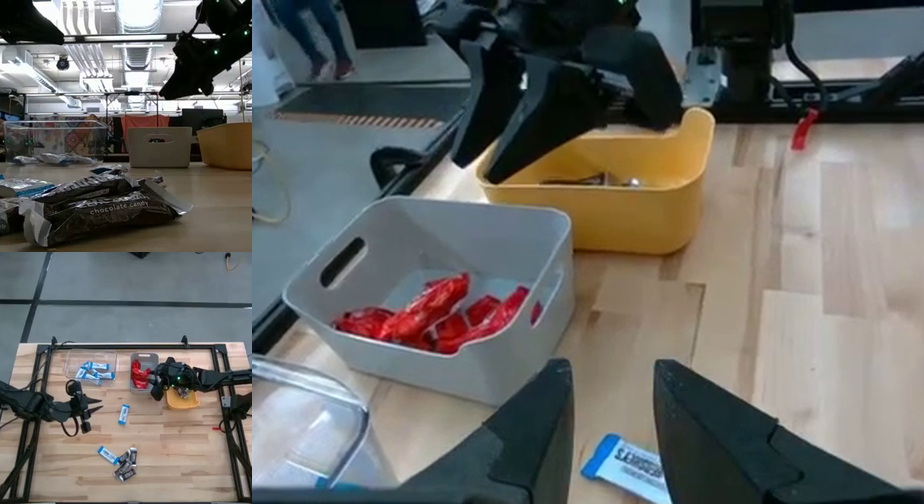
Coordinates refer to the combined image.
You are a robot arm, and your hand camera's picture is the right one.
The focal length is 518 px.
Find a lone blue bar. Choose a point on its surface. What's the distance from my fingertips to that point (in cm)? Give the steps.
Where the fingertips would meet: pixel (614, 381), depth ~ 11.0 cm
Lone blue bar: pixel (630, 470), depth ~ 30.9 cm
Ahead = object depth - fingertip depth = 30.9 - 11.0 = 19.9 cm
Right of the fingertips ~ 2.8 cm
Down from the fingertips ~ 8.8 cm
Straight-line distance = sqrt(ahead**2 + right**2 + down**2) = sqrt(19.9**2 + 2.8**2 + 8.8**2) = 21.9 cm
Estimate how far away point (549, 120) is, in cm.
30.6
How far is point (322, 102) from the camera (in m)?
3.44
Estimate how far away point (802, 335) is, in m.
0.37
